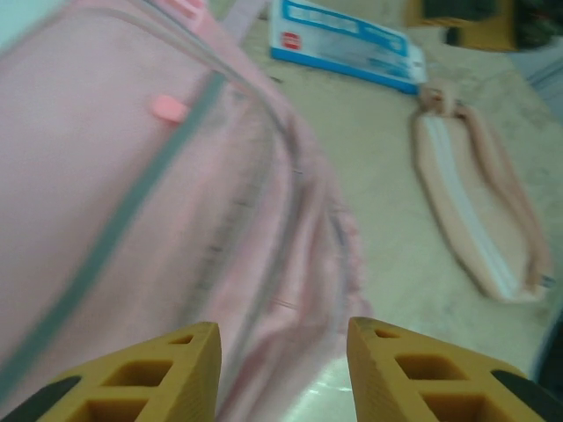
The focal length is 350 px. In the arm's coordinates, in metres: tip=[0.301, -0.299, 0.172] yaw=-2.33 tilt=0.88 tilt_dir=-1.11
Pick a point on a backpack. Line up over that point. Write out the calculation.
Backpack: at (171, 195)
Spot straight below the gripper: (195, 337)
Gap right in the image: about -0.031 m
Gap up in the image: about 0.069 m
Image right, in the arm's axes = (cos(yaw), sin(yaw)) = (cos(-2.33), sin(-2.33)) = (-0.688, -0.725)
Image up, in the arm's axes = (-sin(yaw), cos(yaw)) = (0.725, -0.688)
Move = gap right * image right + gap up * image up = -0.031 * (-0.688, -0.725) + 0.069 * (0.725, -0.688) = (0.071, -0.025) m
New position = tip + move = (0.301, -0.299) + (0.071, -0.025) = (0.372, -0.324) m
Distance to move = sqrt(0.071^2 + (-0.025)^2) = 0.075 m
Already lined up (within 0.02 m)? 0.075 >= 0.02, so no
